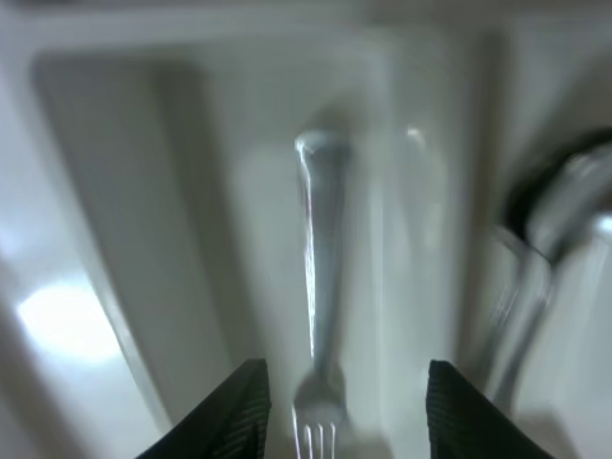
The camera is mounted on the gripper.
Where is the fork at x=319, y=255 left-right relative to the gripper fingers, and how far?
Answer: 1.0 cm left, more or less.
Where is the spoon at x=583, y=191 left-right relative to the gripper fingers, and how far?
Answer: 9.6 cm right, more or less.
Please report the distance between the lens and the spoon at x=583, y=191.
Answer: 16.5 cm.
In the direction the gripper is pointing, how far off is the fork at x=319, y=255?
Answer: Something like 7.9 cm.
